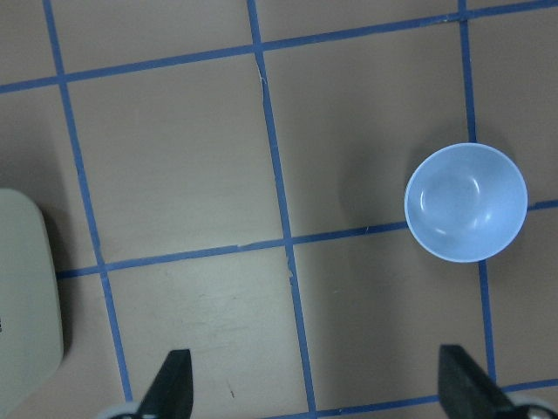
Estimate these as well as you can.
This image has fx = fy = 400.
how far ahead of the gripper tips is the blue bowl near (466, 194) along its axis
Approximately 13.3in.
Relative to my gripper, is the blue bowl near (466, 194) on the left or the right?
Hmm, right.
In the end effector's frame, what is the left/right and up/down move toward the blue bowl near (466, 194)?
It's 8.2in to the right and 1.6in up in the gripper's frame.
